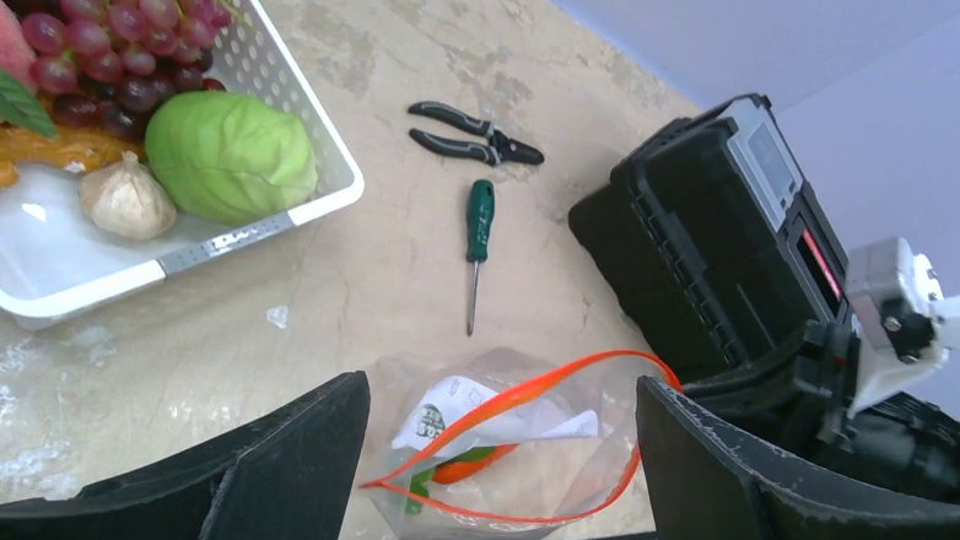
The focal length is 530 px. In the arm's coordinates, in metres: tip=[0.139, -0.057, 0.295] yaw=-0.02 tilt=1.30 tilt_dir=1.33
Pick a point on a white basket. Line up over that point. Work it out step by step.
White basket: pixel (70, 266)
Where the gripper would land: (247, 456)
Error right in the picture: about -0.121 m
Error up in the picture: about 0.104 m
Picture right, in the arm's axes = (cos(yaw), sin(yaw)) = (cos(-0.02), sin(-0.02)) = (1.000, -0.020)
Picture up, in the arm's axes = (-sin(yaw), cos(yaw)) = (0.020, 1.000)
Move = error right * picture right + error up * picture up = -0.121 * (1.000, -0.020) + 0.104 * (0.020, 1.000) = (-0.119, 0.106) m
New position = tip + move = (0.139, -0.057) + (-0.119, 0.106) = (0.020, 0.049) m
Length of the move = sqrt((-0.119)^2 + 0.106^2) = 0.159 m
Lined up already (within 0.02 m)? 0.159 >= 0.02, so no
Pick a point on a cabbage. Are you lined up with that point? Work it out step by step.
Cabbage: pixel (228, 150)
Where the gripper would land: (247, 456)
Error right in the picture: about -0.063 m
Error up in the picture: about 0.164 m
Picture right, in the arm's axes = (cos(yaw), sin(yaw)) = (cos(-0.02), sin(-0.02)) = (1.000, -0.020)
Picture up, in the arm's axes = (-sin(yaw), cos(yaw)) = (0.020, 1.000)
Move = error right * picture right + error up * picture up = -0.063 * (1.000, -0.020) + 0.164 * (0.020, 1.000) = (-0.060, 0.165) m
New position = tip + move = (0.139, -0.057) + (-0.060, 0.165) = (0.079, 0.108) m
Length of the move = sqrt((-0.060)^2 + 0.165^2) = 0.176 m
Lined up (within 0.02 m)? 0.176 >= 0.02, so no
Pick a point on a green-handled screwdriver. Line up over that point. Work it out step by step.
Green-handled screwdriver: pixel (483, 193)
Where the gripper would land: (247, 456)
Error right in the picture: about 0.165 m
Error up in the picture: about 0.262 m
Picture right, in the arm's axes = (cos(yaw), sin(yaw)) = (cos(-0.02), sin(-0.02)) = (1.000, -0.020)
Picture up, in the arm's axes = (-sin(yaw), cos(yaw)) = (0.020, 1.000)
Move = error right * picture right + error up * picture up = 0.165 * (1.000, -0.020) + 0.262 * (0.020, 1.000) = (0.170, 0.259) m
New position = tip + move = (0.139, -0.057) + (0.170, 0.259) = (0.309, 0.202) m
Length of the move = sqrt(0.170^2 + 0.259^2) = 0.310 m
Lined up already (within 0.02 m)? 0.310 >= 0.02, so no
